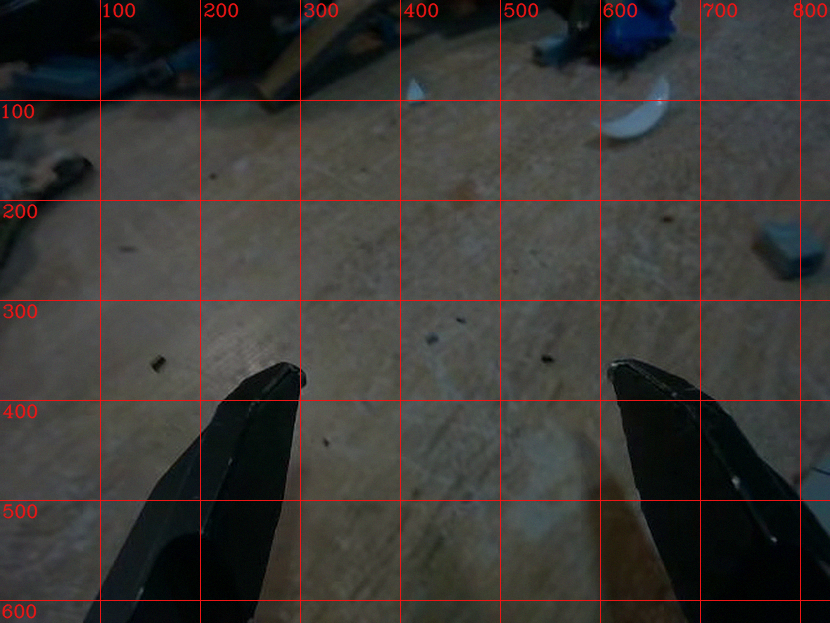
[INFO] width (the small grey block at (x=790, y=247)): 0.8 inches
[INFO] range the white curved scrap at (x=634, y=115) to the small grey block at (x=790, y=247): 3.2 inches
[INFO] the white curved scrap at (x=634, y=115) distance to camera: 7.8 inches
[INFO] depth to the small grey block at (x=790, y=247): 5.8 inches
